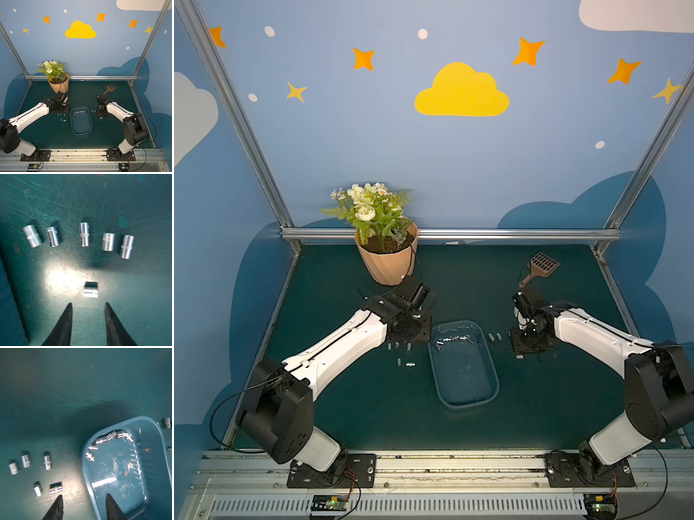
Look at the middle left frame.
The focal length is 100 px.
**Question:** How far in front of the tool tip does the single socket at (90, 289) sit along the tool axis, ignoring sideways offset (cm)?
**Answer:** 3.4

**Question:** Determine the left-right offset of the single socket at (90, 289) from the fingertips. In cm, please.
**Answer:** 0.5 to the right

